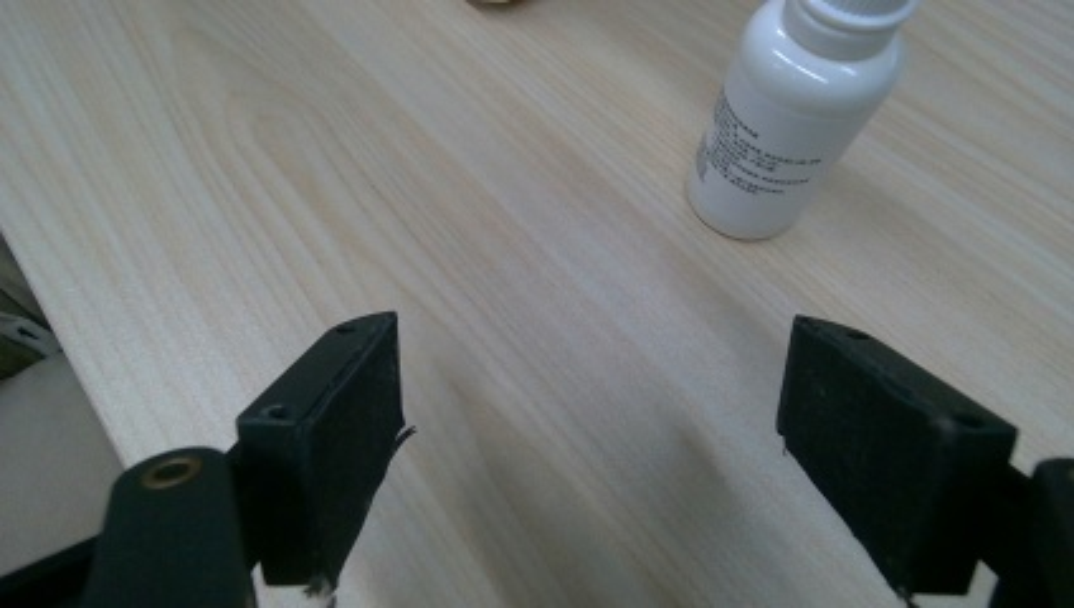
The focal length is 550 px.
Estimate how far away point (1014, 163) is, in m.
0.157
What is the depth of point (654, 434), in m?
0.123
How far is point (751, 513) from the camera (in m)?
0.116
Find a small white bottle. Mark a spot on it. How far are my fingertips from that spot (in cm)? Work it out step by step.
Where the fingertips would meet: at (579, 346), depth ~ 11.2 cm
Small white bottle: at (791, 115), depth ~ 10.5 cm
Ahead = object depth - fingertip depth = 10.5 - 11.2 = -0.7 cm
Right of the fingertips ~ 4.0 cm
Down from the fingertips ~ -4.5 cm
Distance = sqrt(ahead**2 + right**2 + down**2) = sqrt((-0.7)**2 + 4.0**2 + (-4.5)**2) = 6.1 cm
